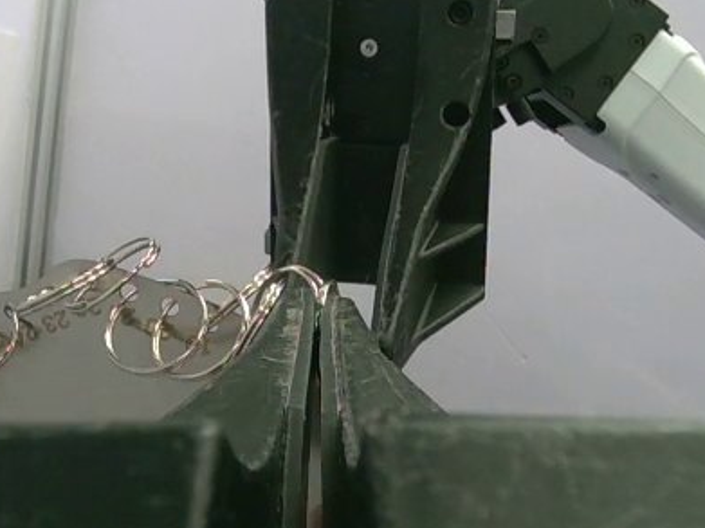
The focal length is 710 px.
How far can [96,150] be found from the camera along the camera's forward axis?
0.831 metres

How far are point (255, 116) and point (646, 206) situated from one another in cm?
41.2

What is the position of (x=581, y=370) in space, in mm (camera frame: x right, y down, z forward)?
(224, 104, 708)

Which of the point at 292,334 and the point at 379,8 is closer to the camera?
the point at 292,334

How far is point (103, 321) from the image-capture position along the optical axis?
15.1cm

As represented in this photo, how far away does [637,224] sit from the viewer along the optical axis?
0.678 meters

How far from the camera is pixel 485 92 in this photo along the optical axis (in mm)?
223

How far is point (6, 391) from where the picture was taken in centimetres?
15.1

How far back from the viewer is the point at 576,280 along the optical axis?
0.699m

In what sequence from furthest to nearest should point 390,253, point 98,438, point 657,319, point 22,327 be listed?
1. point 657,319
2. point 390,253
3. point 22,327
4. point 98,438

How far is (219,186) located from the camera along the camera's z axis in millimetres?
793

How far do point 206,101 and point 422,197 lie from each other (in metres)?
0.638

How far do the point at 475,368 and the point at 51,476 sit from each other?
2.371 ft

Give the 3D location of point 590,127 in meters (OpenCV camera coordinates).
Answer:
(0.102, -0.059, 0.305)

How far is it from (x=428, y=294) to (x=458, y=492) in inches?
7.68

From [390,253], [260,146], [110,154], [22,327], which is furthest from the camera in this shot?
[110,154]

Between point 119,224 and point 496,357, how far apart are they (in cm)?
45.9

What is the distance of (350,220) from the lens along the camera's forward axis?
0.241 meters

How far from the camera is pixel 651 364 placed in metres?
0.690

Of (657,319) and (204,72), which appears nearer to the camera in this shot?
(657,319)

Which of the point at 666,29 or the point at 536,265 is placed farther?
the point at 536,265

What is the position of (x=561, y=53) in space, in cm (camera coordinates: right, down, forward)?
(8.4, -8.5, 28.4)

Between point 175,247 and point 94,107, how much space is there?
0.648 ft
